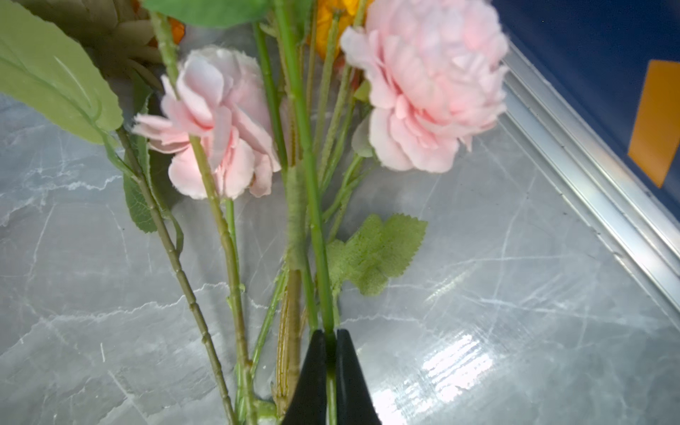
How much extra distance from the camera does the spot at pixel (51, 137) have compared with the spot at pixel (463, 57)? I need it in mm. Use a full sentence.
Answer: The camera's distance to the spot at pixel (51, 137) is greater than its distance to the spot at pixel (463, 57) by 90 millimetres.
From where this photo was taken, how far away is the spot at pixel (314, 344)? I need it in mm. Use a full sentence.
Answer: The distance from the camera to the spot at pixel (314, 344) is 83 millimetres.
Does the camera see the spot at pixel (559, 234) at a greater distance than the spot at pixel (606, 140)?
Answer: No.
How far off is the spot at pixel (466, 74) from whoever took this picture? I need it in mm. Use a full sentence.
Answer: The distance between the lens and the spot at pixel (466, 74) is 85 millimetres.
